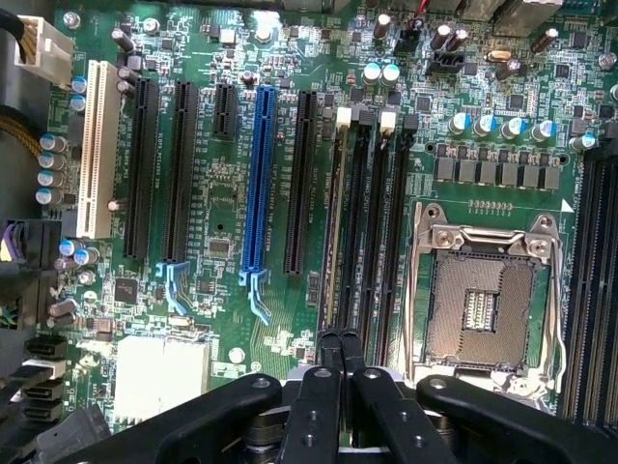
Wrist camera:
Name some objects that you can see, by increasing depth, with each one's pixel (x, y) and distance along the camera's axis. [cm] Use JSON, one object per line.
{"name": "white power connector", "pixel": [54, 50], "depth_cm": 18.0}
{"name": "green computer motherboard", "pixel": [491, 182], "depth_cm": 18.5}

